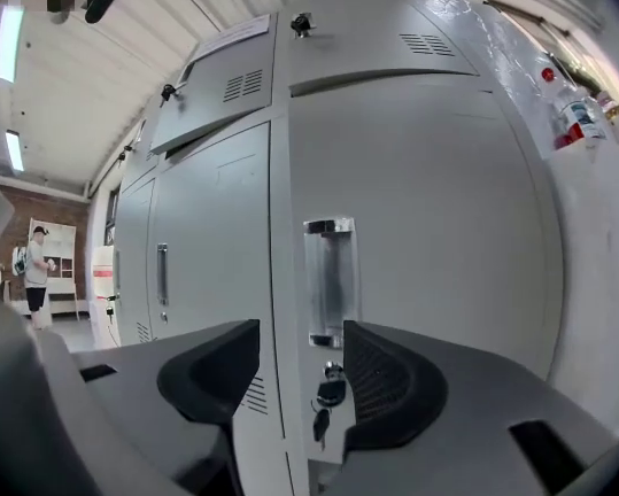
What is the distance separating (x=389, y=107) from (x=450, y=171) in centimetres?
8.9

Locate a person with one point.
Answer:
[39,266]

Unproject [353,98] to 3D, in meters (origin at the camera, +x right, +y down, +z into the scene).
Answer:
(0.049, -0.163, 0.149)

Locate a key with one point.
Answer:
[320, 402]

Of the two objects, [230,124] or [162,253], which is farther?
[162,253]

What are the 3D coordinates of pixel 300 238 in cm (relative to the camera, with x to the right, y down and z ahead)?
(-0.8, -0.9, 15.6)

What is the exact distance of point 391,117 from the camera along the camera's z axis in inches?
5.34

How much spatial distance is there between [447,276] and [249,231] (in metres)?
0.190

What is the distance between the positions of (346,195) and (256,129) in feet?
0.513

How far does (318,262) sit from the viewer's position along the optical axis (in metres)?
0.140

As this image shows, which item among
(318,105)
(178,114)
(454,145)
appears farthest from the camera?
(178,114)

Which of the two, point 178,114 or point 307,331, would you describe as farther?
point 178,114

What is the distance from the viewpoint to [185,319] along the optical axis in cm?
21.4

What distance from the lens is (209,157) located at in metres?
0.215

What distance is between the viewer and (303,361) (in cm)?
14.0

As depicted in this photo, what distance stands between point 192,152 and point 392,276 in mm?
334

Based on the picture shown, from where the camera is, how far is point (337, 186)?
0.147 m

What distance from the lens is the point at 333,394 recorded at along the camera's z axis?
0.125 meters

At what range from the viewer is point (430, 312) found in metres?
0.116
